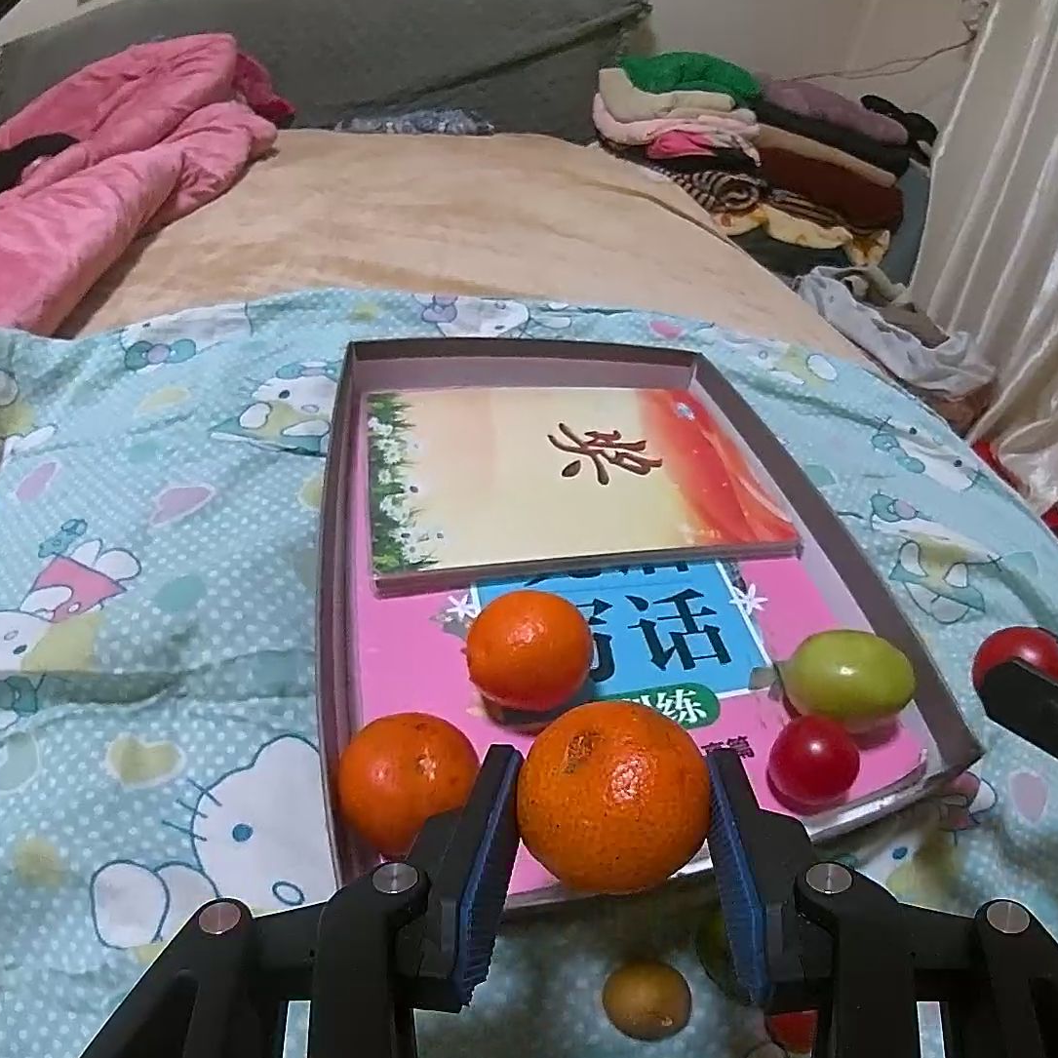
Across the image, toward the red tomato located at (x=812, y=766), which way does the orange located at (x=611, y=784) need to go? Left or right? right
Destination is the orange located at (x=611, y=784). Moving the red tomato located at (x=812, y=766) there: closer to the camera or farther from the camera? closer
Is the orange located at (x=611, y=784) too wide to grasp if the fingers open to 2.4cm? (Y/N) Y
